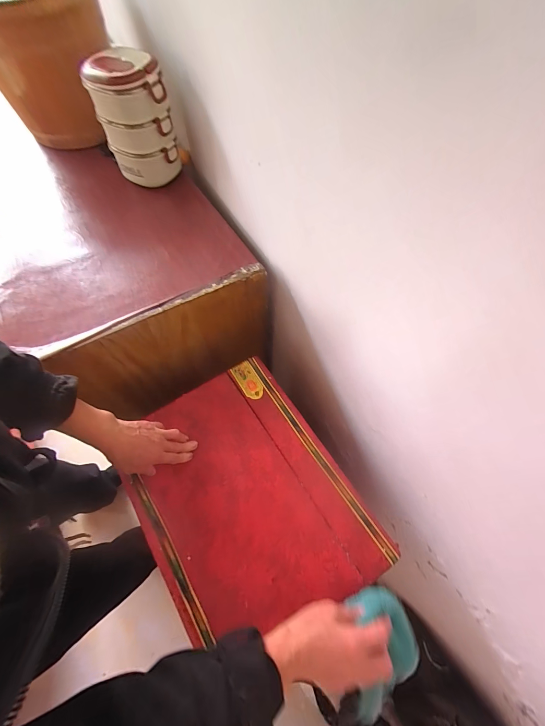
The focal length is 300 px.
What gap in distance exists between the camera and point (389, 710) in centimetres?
64.5

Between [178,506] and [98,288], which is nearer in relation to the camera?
[178,506]

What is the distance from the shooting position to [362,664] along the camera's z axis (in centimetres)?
36.3

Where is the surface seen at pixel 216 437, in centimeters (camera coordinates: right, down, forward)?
(-11.0, 14.8, 59.8)

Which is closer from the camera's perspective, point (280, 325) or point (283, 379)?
point (280, 325)

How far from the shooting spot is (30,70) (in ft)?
2.29

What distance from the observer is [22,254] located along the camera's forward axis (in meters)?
1.72

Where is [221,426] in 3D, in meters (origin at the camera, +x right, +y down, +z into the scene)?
(-0.103, 0.128, 0.609)

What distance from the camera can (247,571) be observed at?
488 mm

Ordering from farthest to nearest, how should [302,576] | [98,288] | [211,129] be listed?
1. [211,129]
2. [98,288]
3. [302,576]

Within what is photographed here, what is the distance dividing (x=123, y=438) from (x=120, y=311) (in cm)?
26.4

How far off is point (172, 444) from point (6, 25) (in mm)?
943

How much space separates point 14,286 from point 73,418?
0.38 meters

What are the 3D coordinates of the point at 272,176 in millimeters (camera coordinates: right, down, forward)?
(-1, -793, 1290)

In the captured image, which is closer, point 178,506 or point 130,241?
point 178,506

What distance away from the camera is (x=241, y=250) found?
0.69m

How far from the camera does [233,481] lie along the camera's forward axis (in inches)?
22.08

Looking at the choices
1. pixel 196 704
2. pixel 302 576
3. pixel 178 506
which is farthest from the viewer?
pixel 178 506

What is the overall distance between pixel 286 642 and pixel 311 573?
5.13 inches

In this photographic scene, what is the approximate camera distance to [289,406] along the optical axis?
63.5 centimetres

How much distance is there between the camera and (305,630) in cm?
36.9

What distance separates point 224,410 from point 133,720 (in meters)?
0.42

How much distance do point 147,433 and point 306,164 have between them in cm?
107.7
